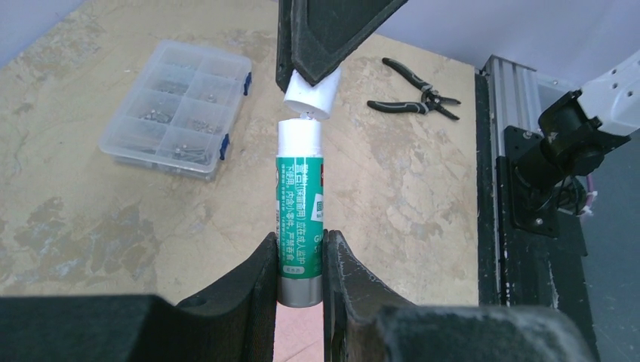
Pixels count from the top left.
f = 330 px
Q1. Less than 7 inches from the camera: is that where the green glue stick at x=300, y=204 is? (yes/no)
A1. Yes.

Q2. Seen from the camera, which is farther off, the surface at x=316, y=57 or the surface at x=620, y=312?
A2. surface at x=620, y=312

Q3. Distance from the green glue stick at x=300, y=204 to the surface at x=316, y=57 (inches)? Digits only.
A3. 2.2

Q4. Depth reading at the surface at x=571, y=62 (inches)? Digits only.
A4. 25.3

Q5. What distance is the surface at x=453, y=240 from the camera at (inches)? Digits only.
A5. 17.3

